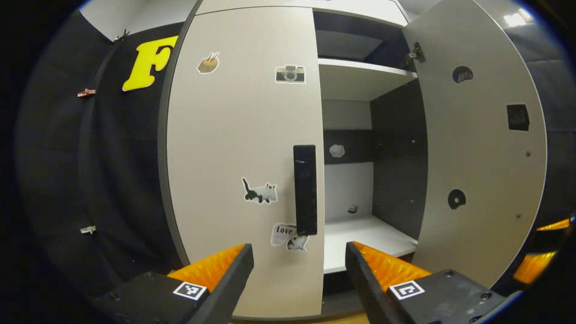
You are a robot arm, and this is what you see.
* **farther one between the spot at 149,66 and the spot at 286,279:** the spot at 149,66
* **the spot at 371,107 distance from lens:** 0.585 m
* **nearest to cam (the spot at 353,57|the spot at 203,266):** the spot at 203,266
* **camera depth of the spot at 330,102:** 0.599 m
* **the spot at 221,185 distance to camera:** 0.285 m
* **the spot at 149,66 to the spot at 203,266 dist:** 0.913 m
